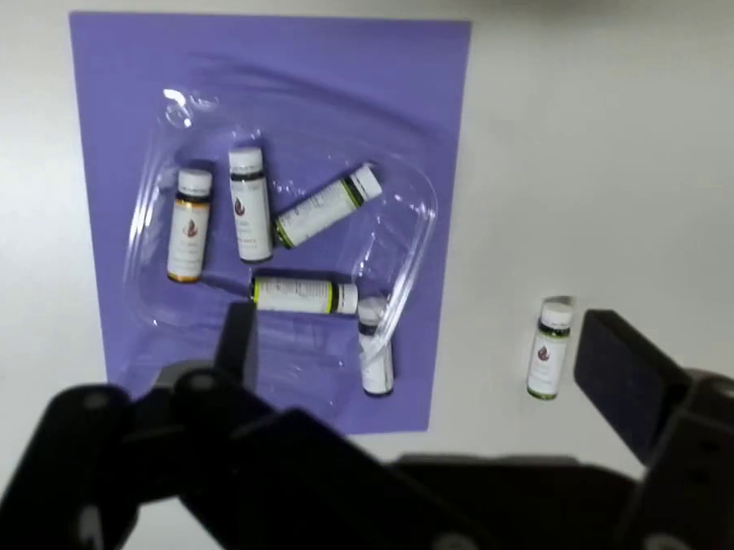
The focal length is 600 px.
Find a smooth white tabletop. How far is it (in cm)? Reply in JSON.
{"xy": [639, 167], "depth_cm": 44.5}
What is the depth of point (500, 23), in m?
0.40
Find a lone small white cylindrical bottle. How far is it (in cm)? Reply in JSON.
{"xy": [549, 349], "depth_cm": 46.6}
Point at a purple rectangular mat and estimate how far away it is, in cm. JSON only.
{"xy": [274, 36], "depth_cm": 39.1}
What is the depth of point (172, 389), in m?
0.11
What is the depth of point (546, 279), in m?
0.47
